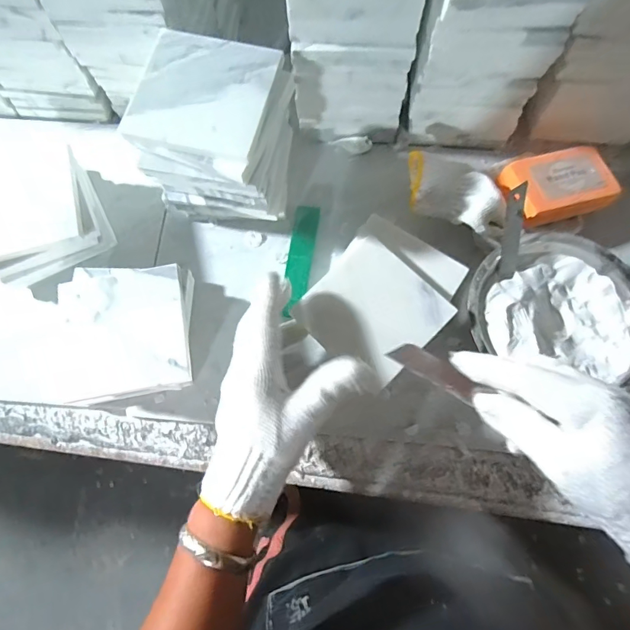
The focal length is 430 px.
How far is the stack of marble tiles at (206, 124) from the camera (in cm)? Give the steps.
Endpoints: (206, 36), (206, 219)
True size: about 16.0 cm
Apparent size = 219 - 36 = 183 px
Distance = focal length * true size / apparent size = 430 * 16.0 / 183 = 37.6 cm
